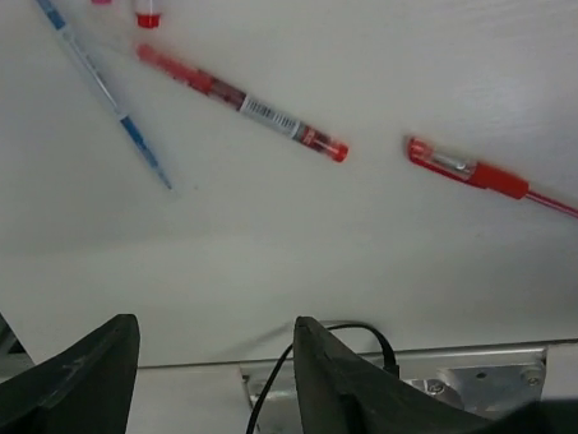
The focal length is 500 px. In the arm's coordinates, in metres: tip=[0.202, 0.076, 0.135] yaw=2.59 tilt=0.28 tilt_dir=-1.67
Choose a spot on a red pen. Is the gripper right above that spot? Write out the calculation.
Red pen: at (475, 172)
Where the gripper would land: (254, 146)
Gap right in the picture ≈ 0.110 m
Gap up in the picture ≈ -0.007 m
Picture right, in the arm's axes = (cos(yaw), sin(yaw)) = (cos(2.59), sin(2.59)) = (-0.852, 0.524)
Picture up, in the arm's axes = (-sin(yaw), cos(yaw)) = (-0.524, -0.852)
Move = gap right × picture right + gap up × picture up = 0.110 × (-0.852, 0.524) + (-0.007) × (-0.524, -0.852) = (-0.090, 0.064) m
Target = tip + move = (0.202, 0.076) + (-0.090, 0.064) = (0.112, 0.140) m
Length of the move = √((-0.090)² + 0.064²) = 0.110 m
Lined up (within 0.02 m)? 0.110 ≥ 0.02, so no
